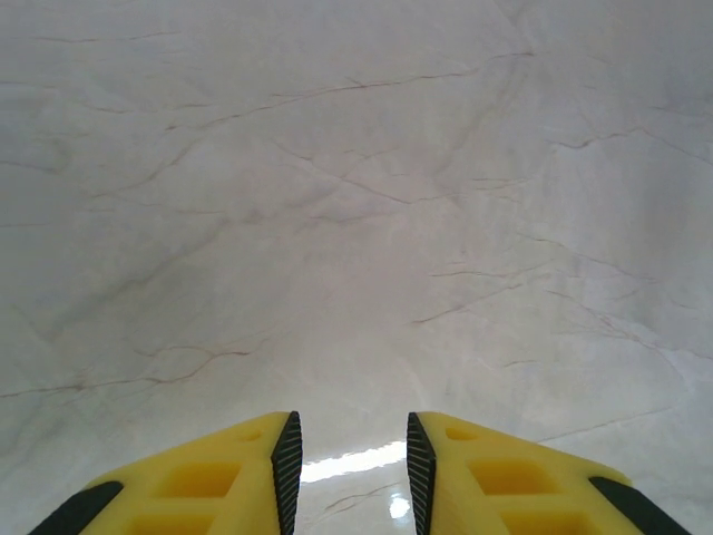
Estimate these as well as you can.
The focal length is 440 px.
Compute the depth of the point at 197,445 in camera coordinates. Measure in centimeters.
7.4 cm
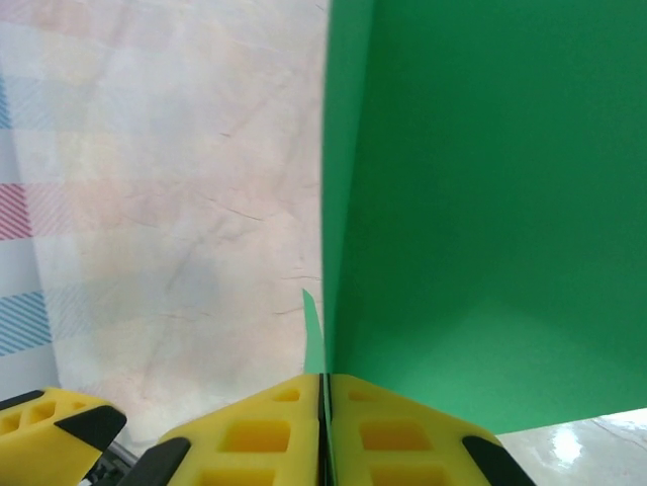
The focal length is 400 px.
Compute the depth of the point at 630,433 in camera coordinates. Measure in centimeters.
10.9 cm
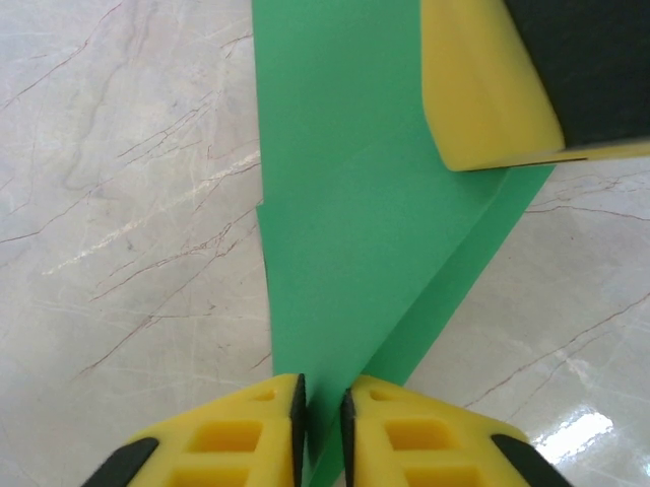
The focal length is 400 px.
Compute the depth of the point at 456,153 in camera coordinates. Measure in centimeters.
6.6 cm
